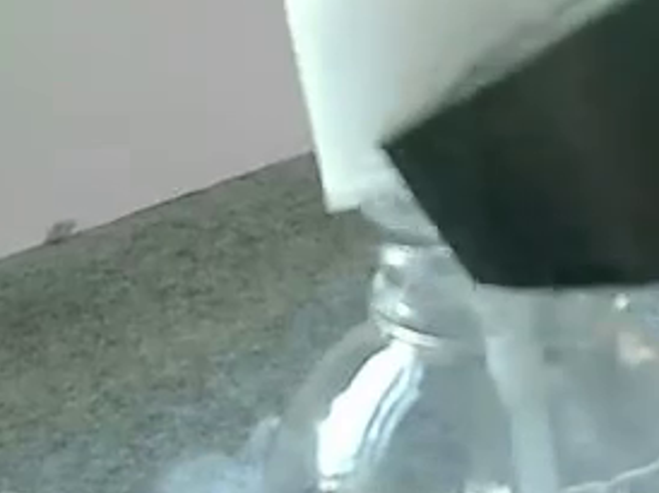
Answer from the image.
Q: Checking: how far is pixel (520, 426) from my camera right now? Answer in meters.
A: Roughly 0.090 m
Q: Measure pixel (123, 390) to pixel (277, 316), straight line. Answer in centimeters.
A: Roughly 7.1 cm
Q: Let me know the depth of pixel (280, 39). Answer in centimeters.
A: Roughly 55.5 cm
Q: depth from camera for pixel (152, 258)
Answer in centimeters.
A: Roughly 48.7 cm
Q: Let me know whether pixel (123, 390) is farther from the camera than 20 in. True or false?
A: False
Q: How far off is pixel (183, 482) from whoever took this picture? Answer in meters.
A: Roughly 0.344 m
